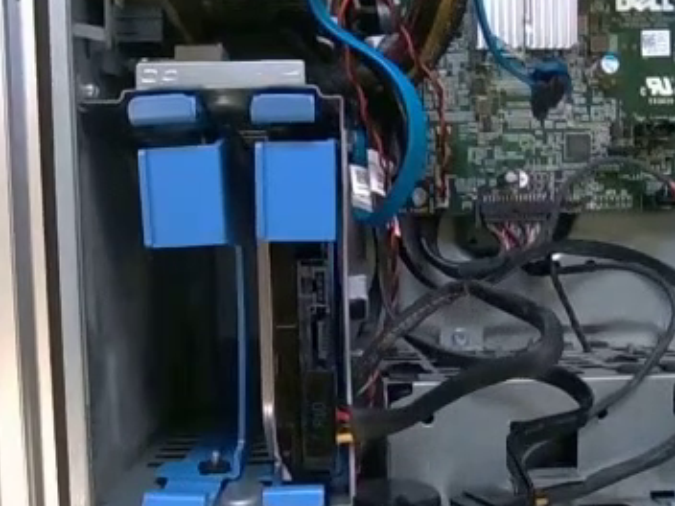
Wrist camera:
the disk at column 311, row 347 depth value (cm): 20.8
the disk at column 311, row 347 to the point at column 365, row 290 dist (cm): 6.0
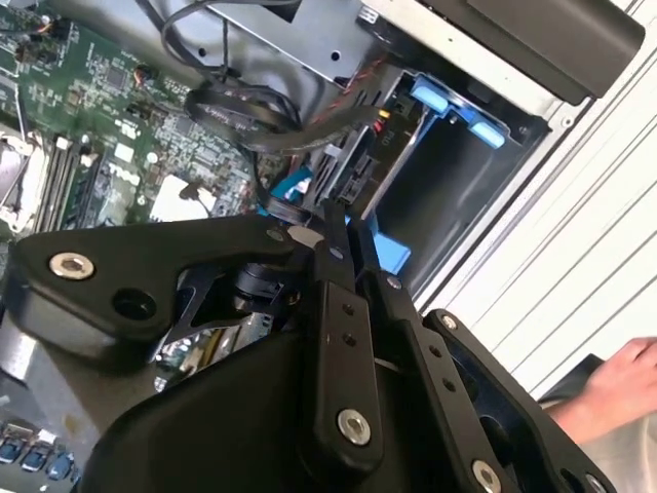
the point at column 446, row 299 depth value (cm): 41.0
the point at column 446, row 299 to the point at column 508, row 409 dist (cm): 32.5
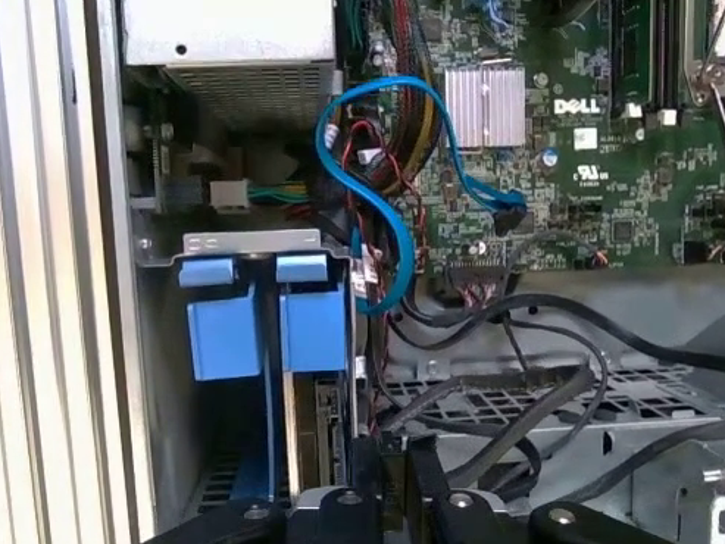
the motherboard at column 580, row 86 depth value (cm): 33.2
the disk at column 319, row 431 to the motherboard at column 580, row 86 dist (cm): 24.8
